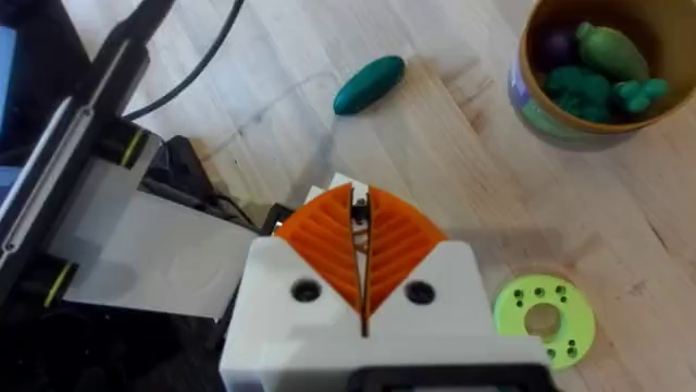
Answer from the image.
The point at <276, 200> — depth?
45.6 centimeters
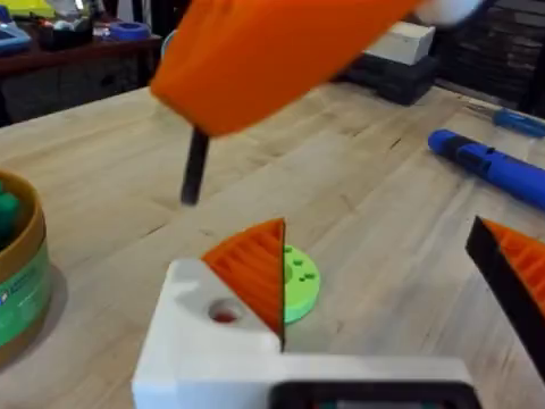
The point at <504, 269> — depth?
14.0 centimeters
